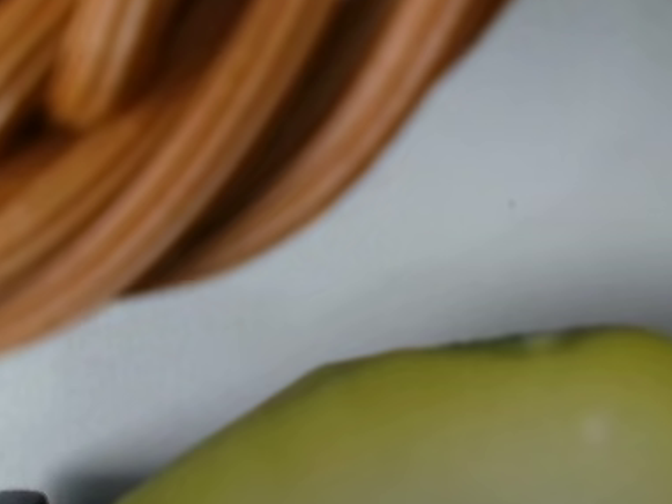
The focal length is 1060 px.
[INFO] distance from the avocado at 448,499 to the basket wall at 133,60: 5 cm
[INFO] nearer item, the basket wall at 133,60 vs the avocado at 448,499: The basket wall
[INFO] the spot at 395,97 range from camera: 4 cm
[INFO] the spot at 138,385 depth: 12 cm
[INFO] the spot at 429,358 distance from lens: 9 cm
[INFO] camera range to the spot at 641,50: 11 cm
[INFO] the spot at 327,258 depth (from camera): 12 cm
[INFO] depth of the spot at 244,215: 5 cm
